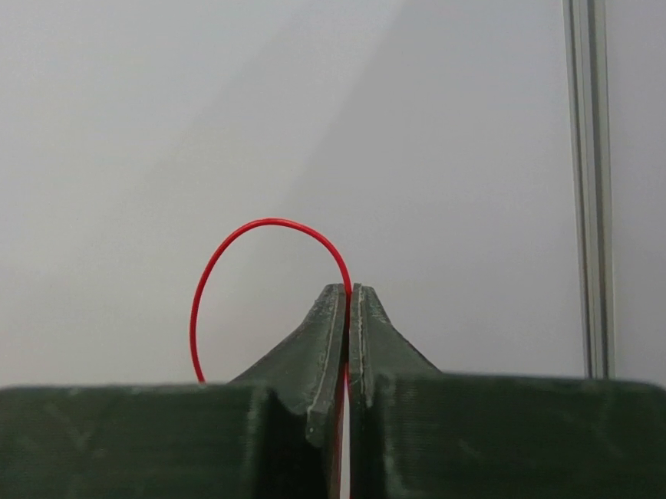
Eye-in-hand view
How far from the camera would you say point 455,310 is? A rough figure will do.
26 in

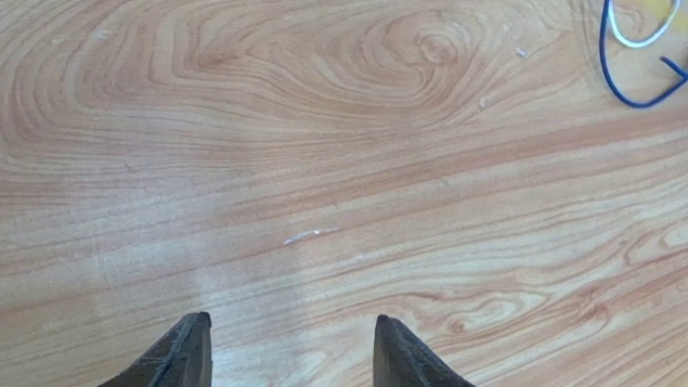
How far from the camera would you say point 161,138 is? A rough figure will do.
7 in

